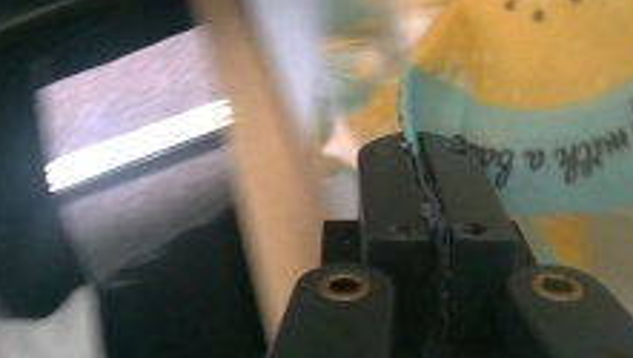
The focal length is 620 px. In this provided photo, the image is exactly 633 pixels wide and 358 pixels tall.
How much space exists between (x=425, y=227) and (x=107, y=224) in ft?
3.890

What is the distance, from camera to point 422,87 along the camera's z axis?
0.448 ft

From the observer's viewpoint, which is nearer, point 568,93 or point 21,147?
point 568,93

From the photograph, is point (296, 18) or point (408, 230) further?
point (296, 18)

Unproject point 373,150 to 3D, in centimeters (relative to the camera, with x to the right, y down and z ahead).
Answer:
(1.2, -0.6, 12.2)

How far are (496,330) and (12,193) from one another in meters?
0.389

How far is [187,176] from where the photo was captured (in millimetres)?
1228

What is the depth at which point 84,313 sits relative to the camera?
34.5 cm

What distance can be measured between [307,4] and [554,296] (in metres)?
0.264

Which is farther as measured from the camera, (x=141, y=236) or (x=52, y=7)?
(x=141, y=236)

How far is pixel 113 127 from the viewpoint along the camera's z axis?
4.514 feet

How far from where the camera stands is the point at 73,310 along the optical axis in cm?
35.8

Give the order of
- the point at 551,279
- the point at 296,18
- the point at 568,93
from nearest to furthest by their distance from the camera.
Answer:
the point at 551,279 < the point at 568,93 < the point at 296,18

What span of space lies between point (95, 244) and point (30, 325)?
844 millimetres

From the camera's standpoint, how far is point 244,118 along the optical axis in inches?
11.43

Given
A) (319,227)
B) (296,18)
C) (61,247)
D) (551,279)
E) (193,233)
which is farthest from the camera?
(61,247)

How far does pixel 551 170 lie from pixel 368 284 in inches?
3.08

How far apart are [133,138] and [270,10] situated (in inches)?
42.39

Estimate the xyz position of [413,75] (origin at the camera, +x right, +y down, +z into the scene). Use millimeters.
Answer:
(22, -23, 135)

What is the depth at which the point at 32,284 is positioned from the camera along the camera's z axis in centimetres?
44.7

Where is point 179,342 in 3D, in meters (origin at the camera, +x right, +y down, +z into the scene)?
(-0.066, 0.079, 0.312)

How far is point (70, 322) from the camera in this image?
1.140 feet

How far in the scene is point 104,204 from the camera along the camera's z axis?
1231 mm
